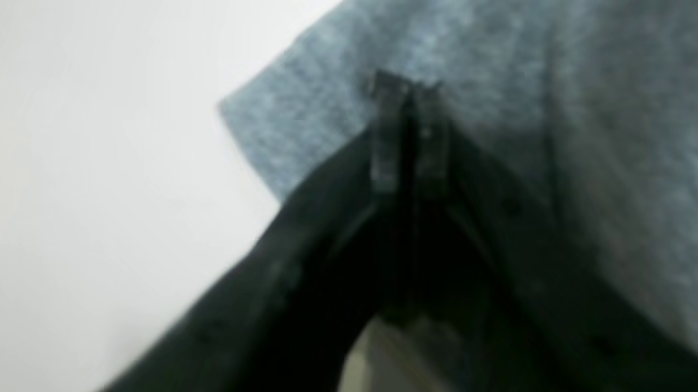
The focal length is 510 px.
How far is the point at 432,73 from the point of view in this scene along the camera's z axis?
0.383 feet

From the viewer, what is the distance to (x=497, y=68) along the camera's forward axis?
11.5 centimetres

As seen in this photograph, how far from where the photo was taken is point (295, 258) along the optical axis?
0.08 m

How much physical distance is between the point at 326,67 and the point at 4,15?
94 mm

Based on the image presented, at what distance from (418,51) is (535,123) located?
0.03m

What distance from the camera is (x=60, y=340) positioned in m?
0.16

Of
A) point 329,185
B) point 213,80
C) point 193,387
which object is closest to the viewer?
point 193,387

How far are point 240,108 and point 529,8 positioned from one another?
0.07m

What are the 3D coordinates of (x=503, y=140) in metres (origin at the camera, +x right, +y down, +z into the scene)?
(0.037, -0.013, 0.118)

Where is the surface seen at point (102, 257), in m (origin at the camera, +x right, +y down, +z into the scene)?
(-0.066, 0.016, 0.150)

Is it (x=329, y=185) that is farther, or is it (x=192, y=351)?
(x=329, y=185)

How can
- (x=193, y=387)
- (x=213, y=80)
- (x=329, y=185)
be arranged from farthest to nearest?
(x=213, y=80) > (x=329, y=185) > (x=193, y=387)

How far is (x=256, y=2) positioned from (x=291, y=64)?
0.058ft

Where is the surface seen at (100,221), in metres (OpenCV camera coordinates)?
(-0.066, 0.007, 0.148)

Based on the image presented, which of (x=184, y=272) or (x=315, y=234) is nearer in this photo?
(x=315, y=234)

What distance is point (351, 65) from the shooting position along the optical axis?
0.12 metres

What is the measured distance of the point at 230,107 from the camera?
132 millimetres

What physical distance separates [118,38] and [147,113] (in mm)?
21

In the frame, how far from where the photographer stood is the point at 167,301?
5.73 inches

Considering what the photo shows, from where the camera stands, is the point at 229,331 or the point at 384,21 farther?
the point at 384,21

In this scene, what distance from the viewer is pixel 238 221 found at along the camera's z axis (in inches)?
5.35

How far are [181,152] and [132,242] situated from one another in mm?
29

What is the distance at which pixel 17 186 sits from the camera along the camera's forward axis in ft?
0.51
